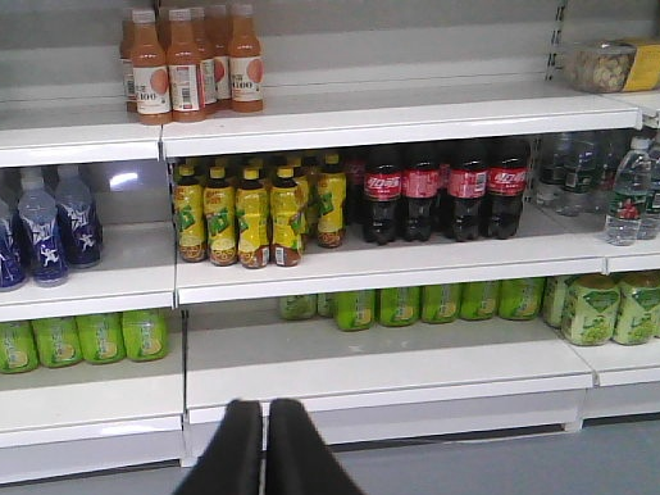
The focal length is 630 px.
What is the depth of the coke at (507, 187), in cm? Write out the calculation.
Real span ≈ 7.7 cm
Opposite edges: (487, 184), (523, 190)
Span in pixels = √((523 - 487)² + (190 - 184)²) = 36 px
Depth = focal length × real span / span in pixels = 630 × 7.7 / 36 = 134.8 cm
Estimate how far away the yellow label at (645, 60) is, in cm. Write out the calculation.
Real span ≈ 9.5 cm
Opposite edges: (644, 90), (647, 42)
Span in pixels = √((647 - 644)² + (90 - 42)²) = 48 px
Depth = focal length × real span / span in pixels = 630 × 9.5 / 48 = 124.7 cm
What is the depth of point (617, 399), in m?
1.449
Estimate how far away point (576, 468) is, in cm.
135.5
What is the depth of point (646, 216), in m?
1.338
